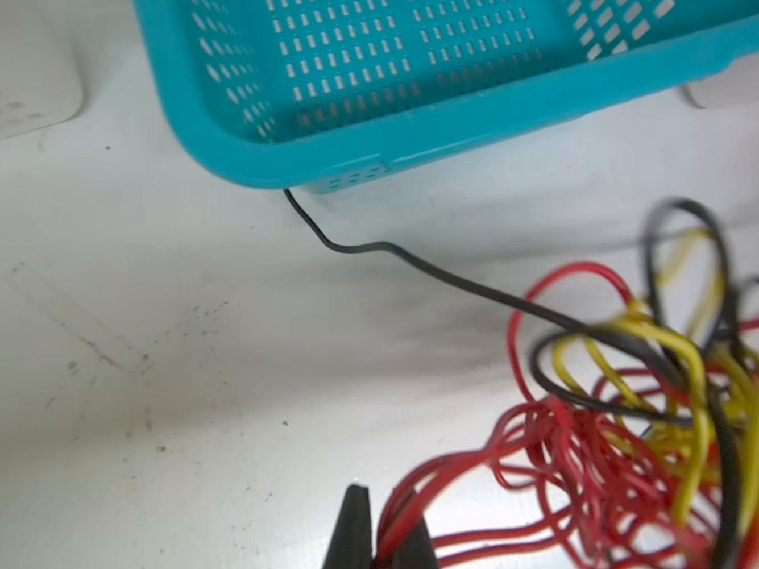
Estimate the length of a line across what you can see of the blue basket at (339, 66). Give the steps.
True span ~ 20.0 cm
Opposite edges: (154, 71), (718, 71)
Span in pixels = 718 - 154 = 564 px
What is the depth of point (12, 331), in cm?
20.1
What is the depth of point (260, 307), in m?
0.214
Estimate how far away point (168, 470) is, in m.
0.197
